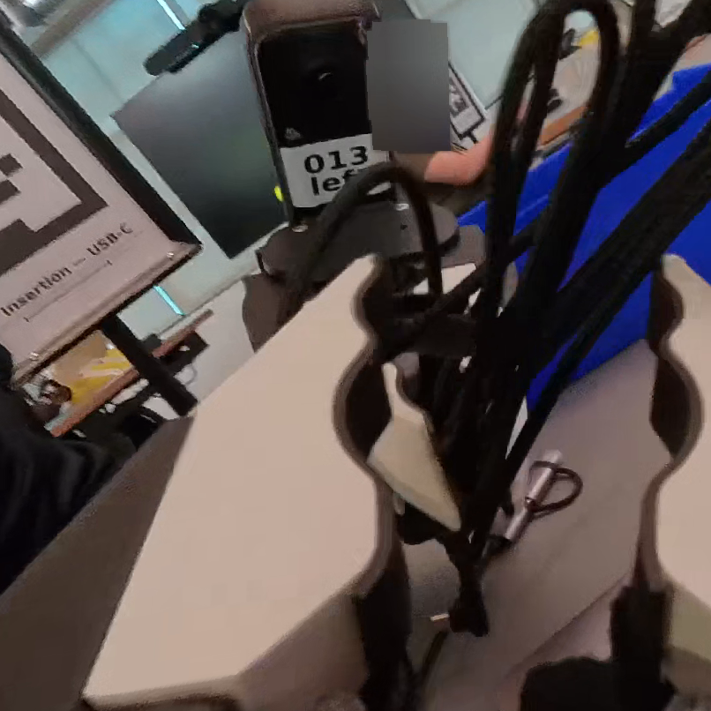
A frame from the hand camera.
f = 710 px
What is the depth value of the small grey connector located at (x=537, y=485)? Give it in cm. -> 34.3 centimeters.
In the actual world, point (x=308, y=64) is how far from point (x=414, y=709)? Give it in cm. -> 24.0 centimeters.
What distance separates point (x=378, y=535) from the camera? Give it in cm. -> 7.7 centimeters.
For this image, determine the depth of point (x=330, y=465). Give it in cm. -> 8.7 centimeters.
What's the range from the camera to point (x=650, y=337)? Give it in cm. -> 12.0 centimeters.
